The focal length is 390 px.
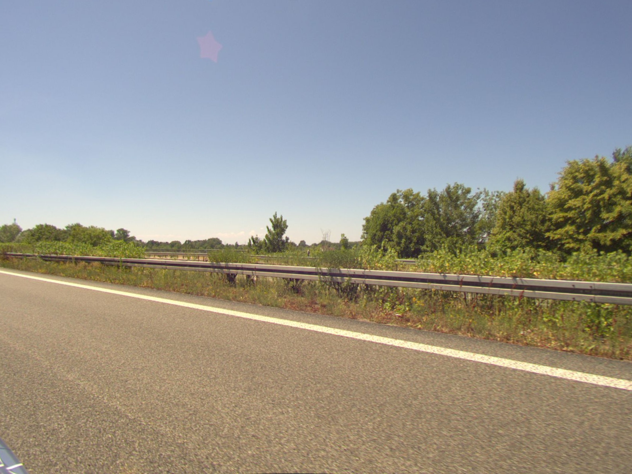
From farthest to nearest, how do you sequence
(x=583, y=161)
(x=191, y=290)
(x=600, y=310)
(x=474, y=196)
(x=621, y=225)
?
(x=474, y=196)
(x=583, y=161)
(x=621, y=225)
(x=191, y=290)
(x=600, y=310)

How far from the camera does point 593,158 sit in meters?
25.9

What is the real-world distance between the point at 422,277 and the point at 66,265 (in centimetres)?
1673

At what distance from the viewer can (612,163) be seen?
26444 mm

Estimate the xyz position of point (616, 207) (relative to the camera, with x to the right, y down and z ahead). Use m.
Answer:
(18.04, -1.70, 24.69)

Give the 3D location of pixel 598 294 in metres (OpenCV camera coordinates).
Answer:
(4.21, 0.84, 6.13)

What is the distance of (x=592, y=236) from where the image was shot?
82.2 feet

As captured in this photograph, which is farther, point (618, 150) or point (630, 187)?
point (618, 150)

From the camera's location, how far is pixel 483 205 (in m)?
36.2

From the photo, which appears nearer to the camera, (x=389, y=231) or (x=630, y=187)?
(x=630, y=187)

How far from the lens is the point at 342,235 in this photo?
36.8 metres

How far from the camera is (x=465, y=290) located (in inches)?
285

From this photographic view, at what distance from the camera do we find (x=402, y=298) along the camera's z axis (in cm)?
829

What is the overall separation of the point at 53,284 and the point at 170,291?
559 cm

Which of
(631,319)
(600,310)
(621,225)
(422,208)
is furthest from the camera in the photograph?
(422,208)

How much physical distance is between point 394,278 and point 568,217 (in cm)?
2380

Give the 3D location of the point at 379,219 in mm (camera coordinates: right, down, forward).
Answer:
(5763, -1554, 36667)

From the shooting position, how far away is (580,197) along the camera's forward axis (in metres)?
26.9

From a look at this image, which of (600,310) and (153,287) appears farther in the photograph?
(153,287)

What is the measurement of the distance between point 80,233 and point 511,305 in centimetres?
8325

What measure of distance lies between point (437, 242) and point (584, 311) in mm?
28163

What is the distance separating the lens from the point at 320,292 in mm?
9420

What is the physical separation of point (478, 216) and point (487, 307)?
28617 millimetres
